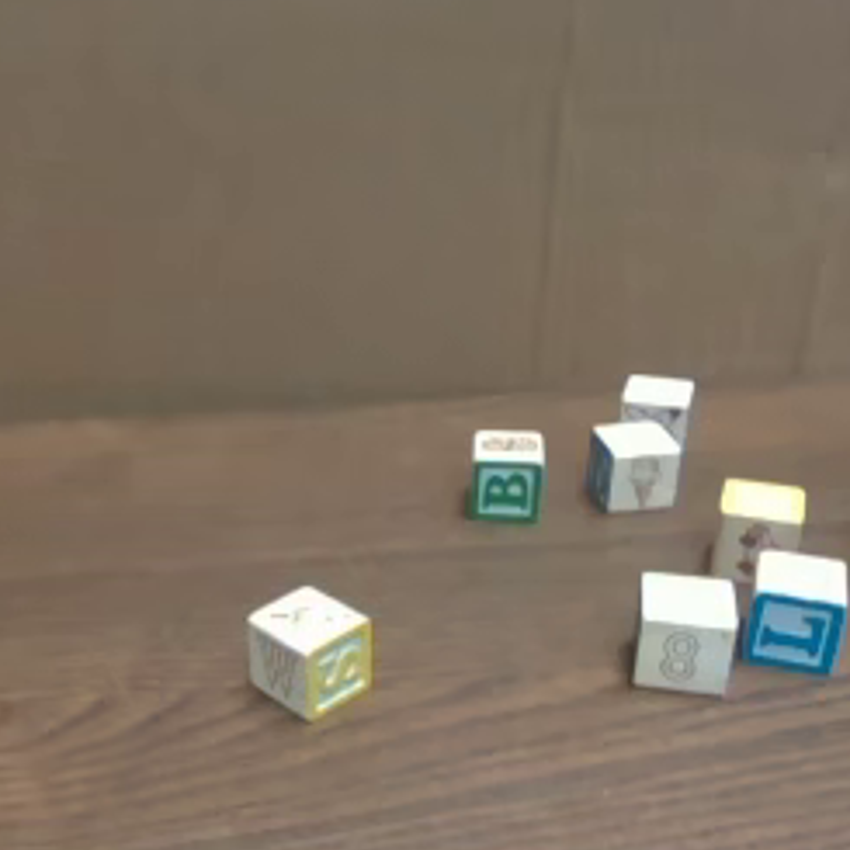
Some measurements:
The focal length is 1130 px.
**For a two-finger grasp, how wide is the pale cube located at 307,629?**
5 cm

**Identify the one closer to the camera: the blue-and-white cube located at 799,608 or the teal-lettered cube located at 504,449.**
the blue-and-white cube

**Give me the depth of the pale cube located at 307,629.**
38 cm

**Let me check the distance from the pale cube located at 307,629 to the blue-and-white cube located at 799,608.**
17 cm

